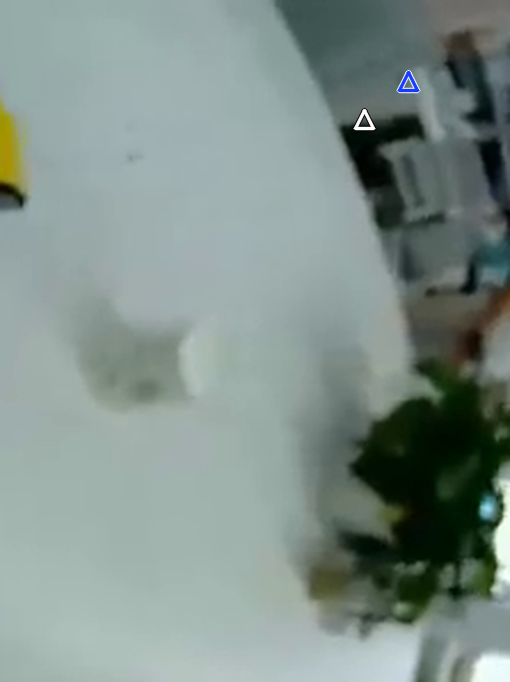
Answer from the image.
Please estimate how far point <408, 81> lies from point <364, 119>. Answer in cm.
about 35.0 centimeters

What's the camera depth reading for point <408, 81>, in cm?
about 229.9 centimeters

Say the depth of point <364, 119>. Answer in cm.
about 250.5 centimeters

